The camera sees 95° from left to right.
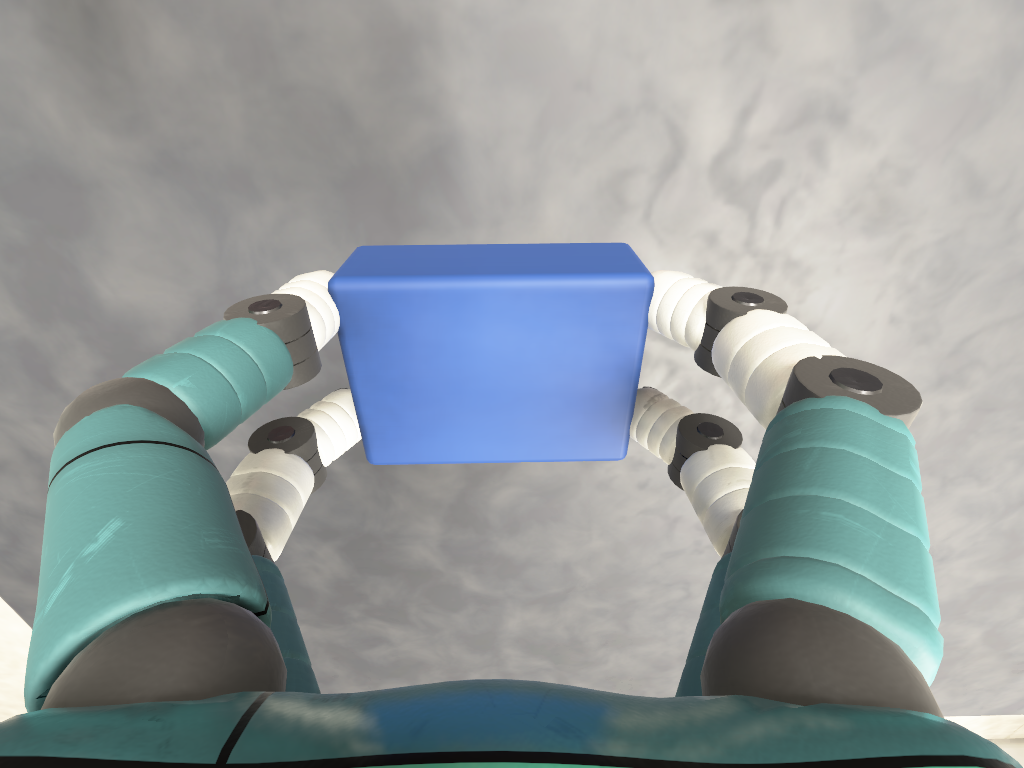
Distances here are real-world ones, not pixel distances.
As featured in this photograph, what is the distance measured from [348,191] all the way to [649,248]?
0.165m

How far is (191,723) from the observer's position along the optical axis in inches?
1.32

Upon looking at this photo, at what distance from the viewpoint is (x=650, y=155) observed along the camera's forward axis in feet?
0.787

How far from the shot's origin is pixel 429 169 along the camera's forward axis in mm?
241

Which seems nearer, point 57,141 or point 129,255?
point 57,141

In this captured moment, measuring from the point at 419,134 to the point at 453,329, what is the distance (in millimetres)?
160

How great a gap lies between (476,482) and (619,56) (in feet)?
0.912

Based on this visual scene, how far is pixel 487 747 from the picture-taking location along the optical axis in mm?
30

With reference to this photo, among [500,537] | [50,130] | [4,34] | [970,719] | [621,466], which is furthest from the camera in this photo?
[970,719]

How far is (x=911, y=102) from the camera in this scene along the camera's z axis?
0.753ft

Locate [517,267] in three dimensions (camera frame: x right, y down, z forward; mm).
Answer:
(1, -29, 118)

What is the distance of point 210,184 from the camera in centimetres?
24.3

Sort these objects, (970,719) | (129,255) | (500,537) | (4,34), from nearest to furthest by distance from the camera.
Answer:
(4,34) < (129,255) < (500,537) < (970,719)

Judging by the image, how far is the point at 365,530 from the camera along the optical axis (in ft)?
1.271

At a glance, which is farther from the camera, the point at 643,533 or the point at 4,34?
the point at 643,533

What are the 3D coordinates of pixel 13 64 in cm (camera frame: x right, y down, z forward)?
(-22.5, -14.4, 21.3)

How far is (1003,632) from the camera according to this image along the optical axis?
0.495 meters

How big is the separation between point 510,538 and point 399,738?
15.00 inches

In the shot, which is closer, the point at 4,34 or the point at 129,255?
the point at 4,34

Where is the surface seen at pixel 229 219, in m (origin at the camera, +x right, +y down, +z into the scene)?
(-0.150, -0.088, 0.252)

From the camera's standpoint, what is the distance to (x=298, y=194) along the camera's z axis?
0.807 feet

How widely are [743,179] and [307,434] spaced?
24.5 cm
